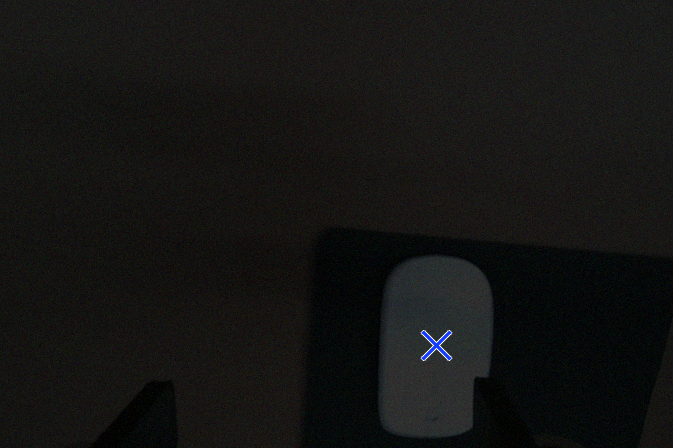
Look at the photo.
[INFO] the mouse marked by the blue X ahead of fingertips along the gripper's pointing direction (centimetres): 11.0
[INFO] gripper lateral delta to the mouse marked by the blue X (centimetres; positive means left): -5.3
